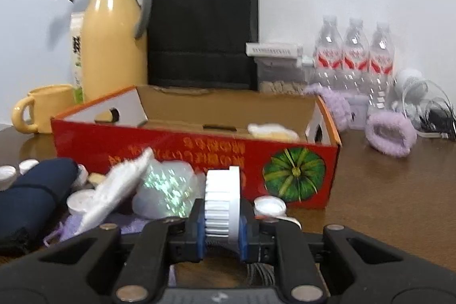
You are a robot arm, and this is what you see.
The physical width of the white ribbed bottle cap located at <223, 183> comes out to 0.014 metres.
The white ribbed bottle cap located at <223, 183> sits 0.122 metres from the camera.
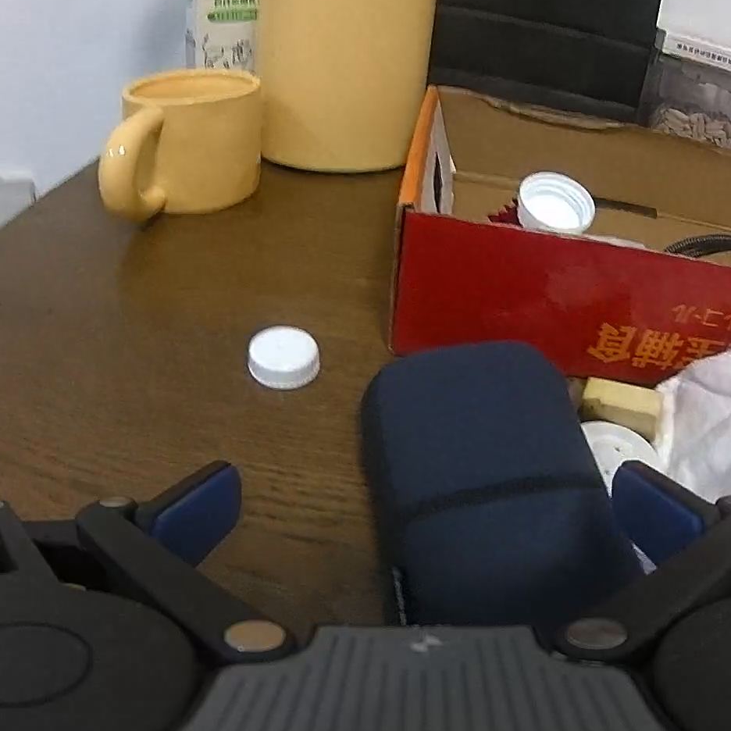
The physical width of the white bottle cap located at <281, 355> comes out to 0.029 metres.
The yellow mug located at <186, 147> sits 0.320 metres from the camera.
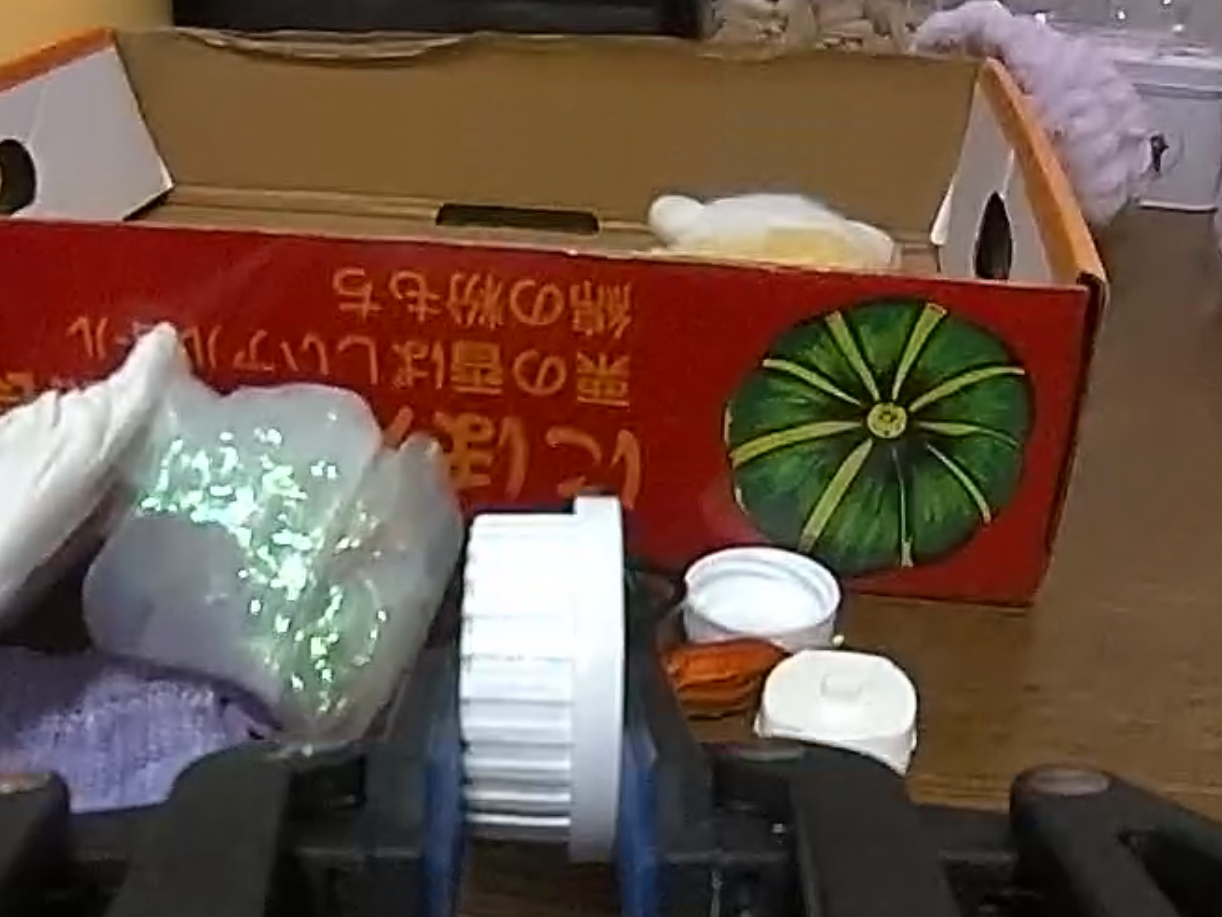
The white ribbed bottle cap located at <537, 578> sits 0.123 metres from the camera.
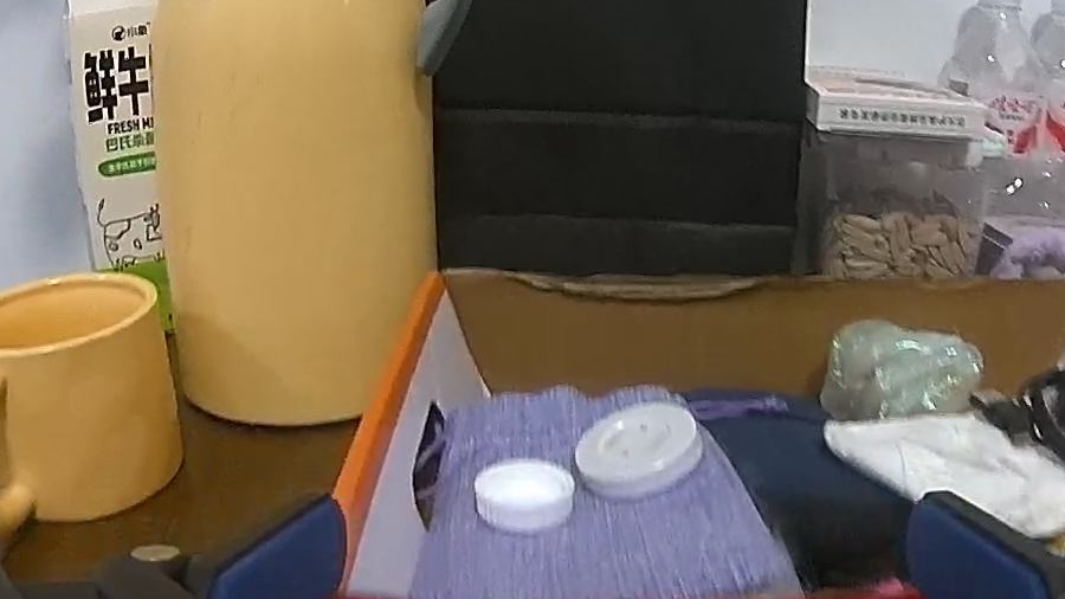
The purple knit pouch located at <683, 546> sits 0.230 metres from the camera.
